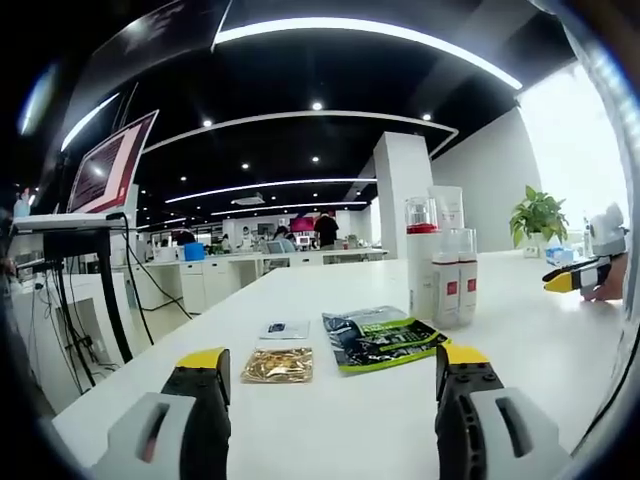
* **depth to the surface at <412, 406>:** 4 in
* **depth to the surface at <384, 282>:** 21 in
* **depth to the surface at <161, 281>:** 99 in
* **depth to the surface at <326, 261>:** 108 in
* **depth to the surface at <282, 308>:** 14 in
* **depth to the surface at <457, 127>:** 94 in
